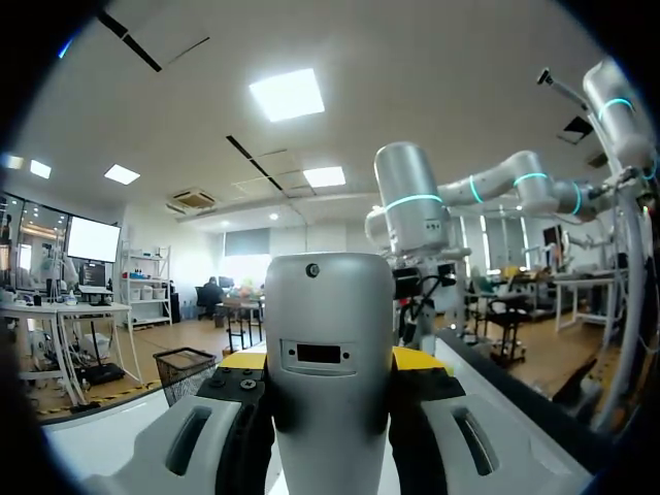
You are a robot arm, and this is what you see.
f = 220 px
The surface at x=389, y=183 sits 0.32 metres from the camera.
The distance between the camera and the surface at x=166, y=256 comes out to 3.93 metres.
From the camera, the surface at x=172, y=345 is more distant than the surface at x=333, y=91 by 0.73 metres.
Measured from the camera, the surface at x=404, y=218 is 0.30 metres away.
